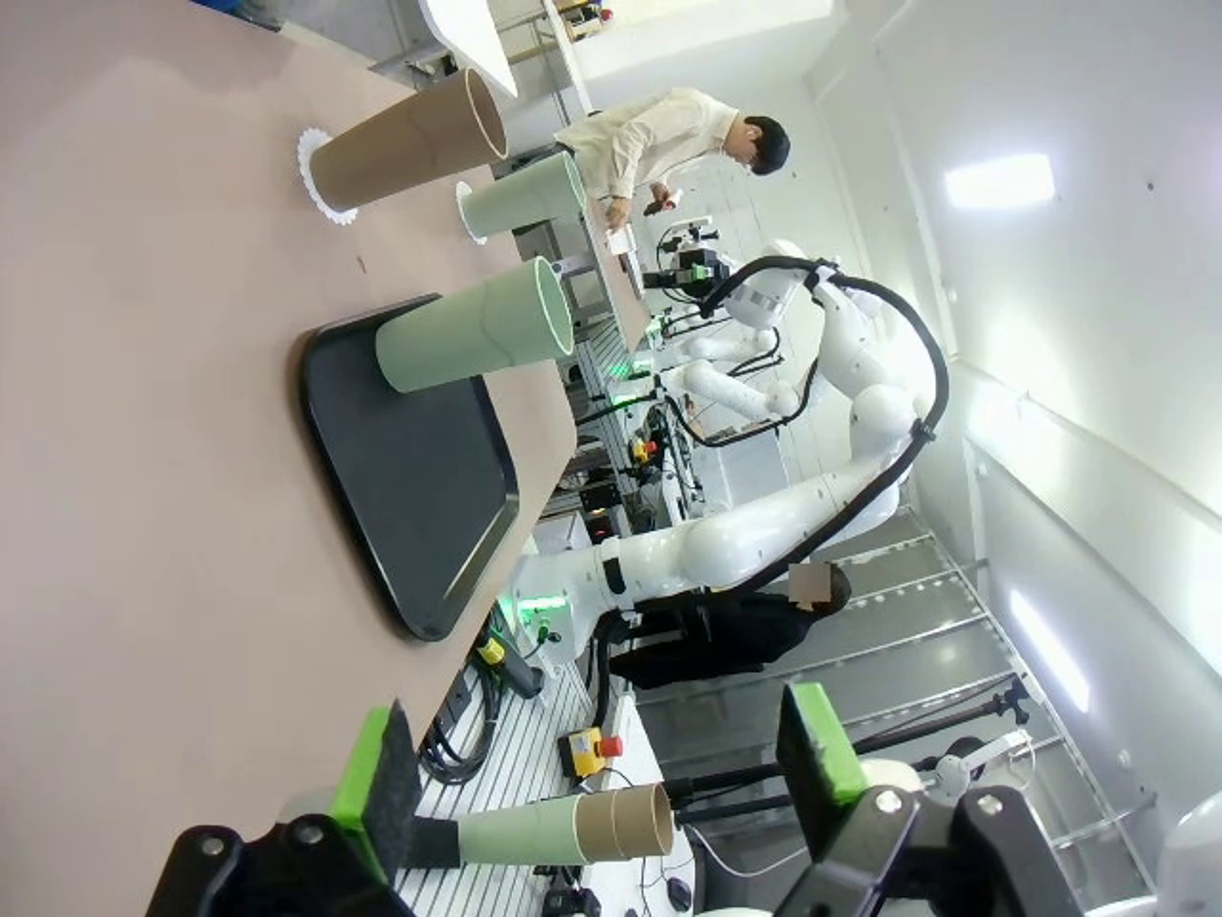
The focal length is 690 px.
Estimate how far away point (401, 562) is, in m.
0.531
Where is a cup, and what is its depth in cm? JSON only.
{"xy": [510, 319], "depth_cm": 53.5}
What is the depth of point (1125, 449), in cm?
240.4
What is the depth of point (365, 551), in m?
0.474
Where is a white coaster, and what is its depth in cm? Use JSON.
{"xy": [312, 138], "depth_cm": 53.2}
